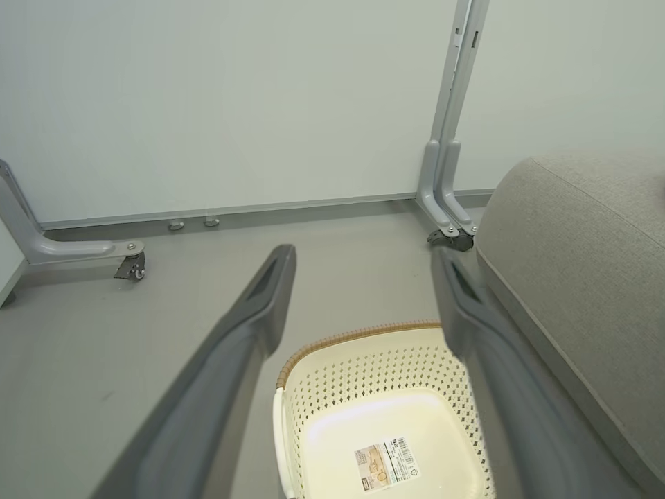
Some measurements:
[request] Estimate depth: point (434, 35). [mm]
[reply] 720
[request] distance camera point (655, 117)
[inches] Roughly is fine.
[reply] 39
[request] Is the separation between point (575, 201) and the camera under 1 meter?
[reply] yes
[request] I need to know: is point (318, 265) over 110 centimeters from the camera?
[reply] no
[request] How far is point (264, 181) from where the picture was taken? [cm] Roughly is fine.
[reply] 84
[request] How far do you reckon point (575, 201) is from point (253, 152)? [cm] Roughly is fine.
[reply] 65
